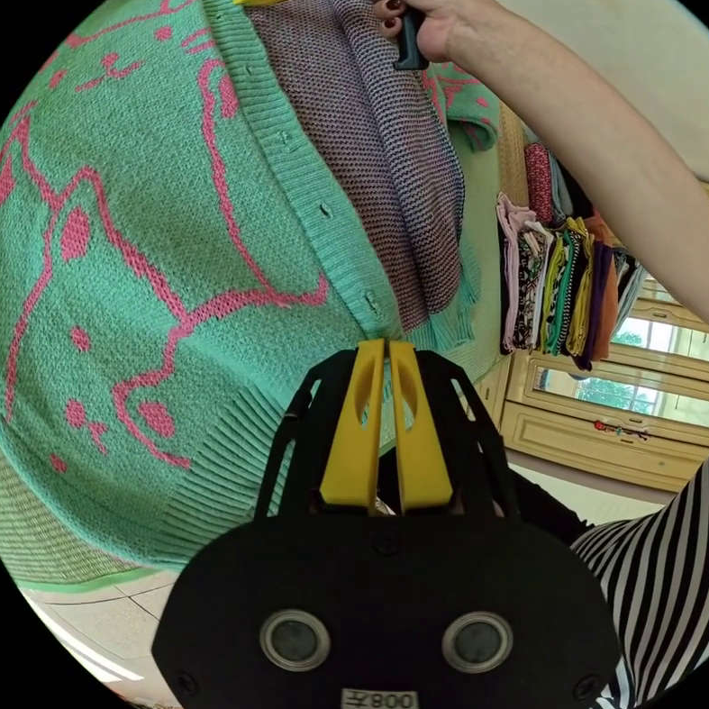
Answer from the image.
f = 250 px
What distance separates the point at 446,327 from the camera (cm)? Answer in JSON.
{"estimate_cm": 33.7}
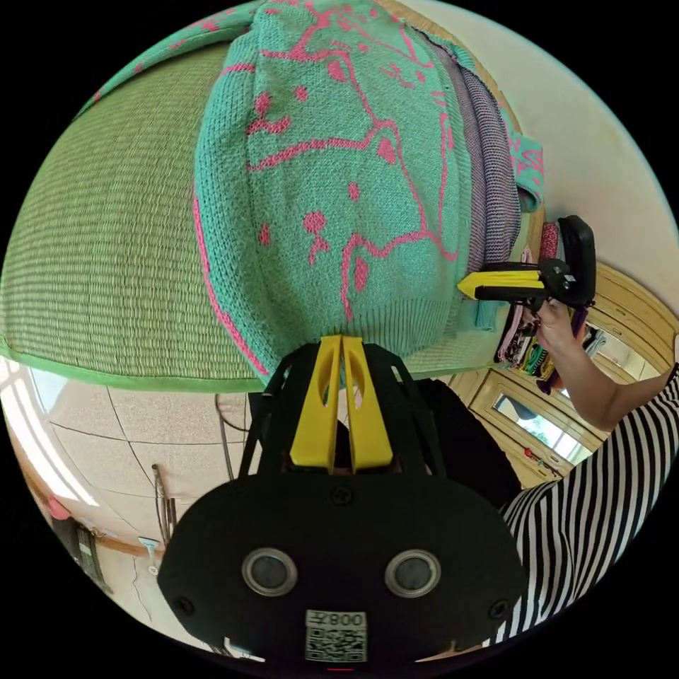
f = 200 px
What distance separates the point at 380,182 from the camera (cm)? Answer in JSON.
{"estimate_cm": 13.7}
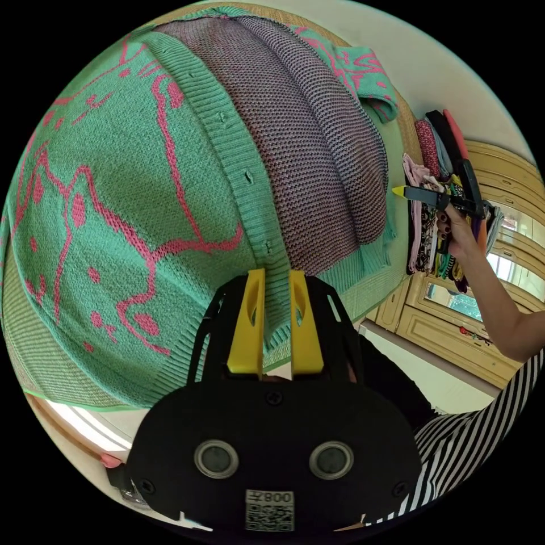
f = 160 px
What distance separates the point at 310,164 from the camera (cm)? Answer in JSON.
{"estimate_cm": 17.0}
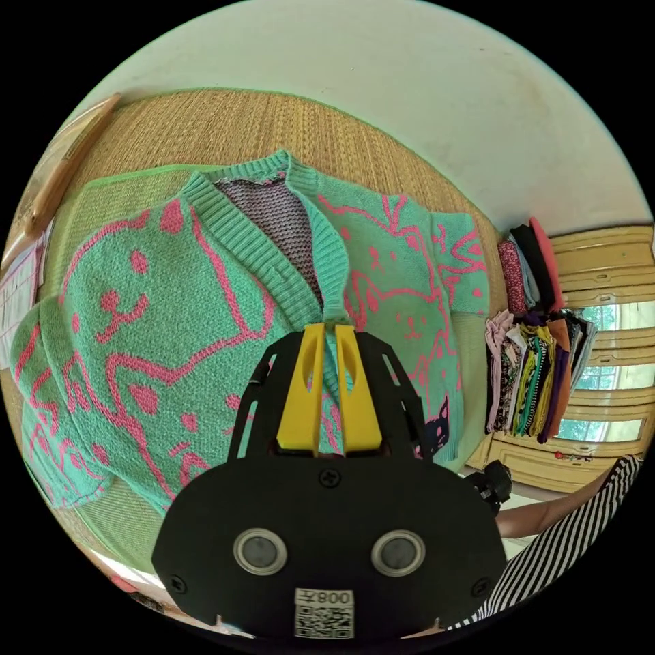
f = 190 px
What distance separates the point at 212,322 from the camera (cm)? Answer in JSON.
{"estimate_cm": 17.6}
